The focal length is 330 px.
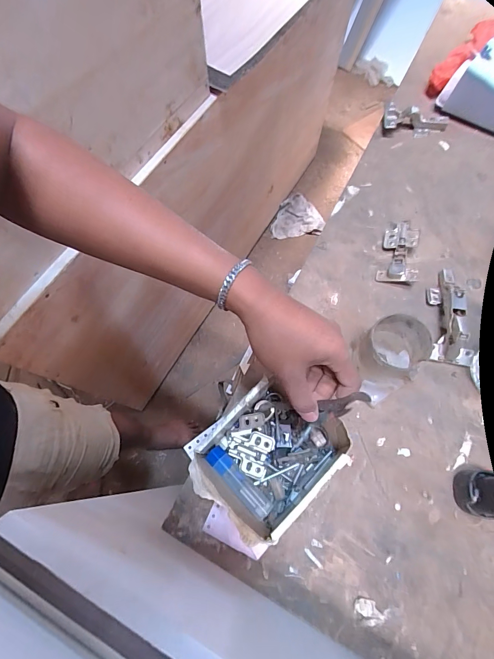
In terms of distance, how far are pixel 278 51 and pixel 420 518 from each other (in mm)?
976

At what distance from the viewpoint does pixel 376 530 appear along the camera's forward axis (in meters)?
0.408

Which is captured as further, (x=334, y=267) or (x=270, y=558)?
(x=334, y=267)

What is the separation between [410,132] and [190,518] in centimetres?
74.7

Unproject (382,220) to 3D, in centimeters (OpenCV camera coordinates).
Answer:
(22.8, -18.5, 56.3)

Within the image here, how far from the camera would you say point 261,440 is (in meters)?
0.421

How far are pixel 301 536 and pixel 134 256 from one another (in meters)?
0.374

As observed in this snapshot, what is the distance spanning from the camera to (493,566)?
1.286ft

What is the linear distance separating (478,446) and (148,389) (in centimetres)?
98.1

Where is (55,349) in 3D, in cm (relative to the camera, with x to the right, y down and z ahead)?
(-35.6, 3.8, 61.9)

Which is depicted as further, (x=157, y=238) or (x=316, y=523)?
(x=316, y=523)

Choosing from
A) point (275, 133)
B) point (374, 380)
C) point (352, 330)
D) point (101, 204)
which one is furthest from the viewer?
point (275, 133)

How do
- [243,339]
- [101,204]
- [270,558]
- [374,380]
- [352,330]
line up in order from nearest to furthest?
[101,204] → [270,558] → [374,380] → [352,330] → [243,339]

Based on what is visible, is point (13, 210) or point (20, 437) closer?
point (13, 210)

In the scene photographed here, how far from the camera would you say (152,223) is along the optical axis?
0.914 ft

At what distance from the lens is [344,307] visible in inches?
20.39

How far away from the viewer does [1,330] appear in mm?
504

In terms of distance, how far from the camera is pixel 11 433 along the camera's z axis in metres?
0.404

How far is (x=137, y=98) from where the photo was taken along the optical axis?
518 millimetres

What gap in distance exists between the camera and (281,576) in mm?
391

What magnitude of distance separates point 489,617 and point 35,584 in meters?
0.465

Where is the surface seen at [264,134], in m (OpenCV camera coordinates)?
(0.050, -0.568, 0.973)

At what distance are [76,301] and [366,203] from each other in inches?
21.21
